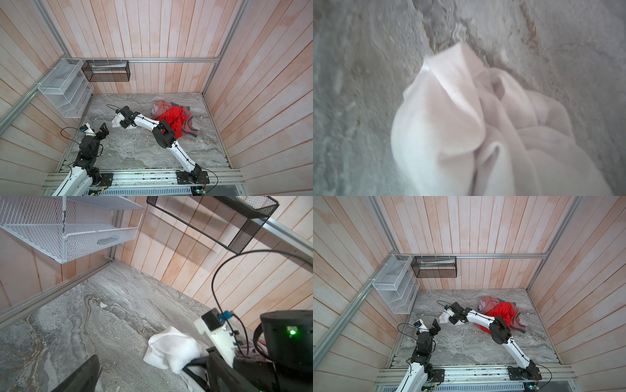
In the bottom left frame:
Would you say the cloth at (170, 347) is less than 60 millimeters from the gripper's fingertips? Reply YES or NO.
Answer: NO
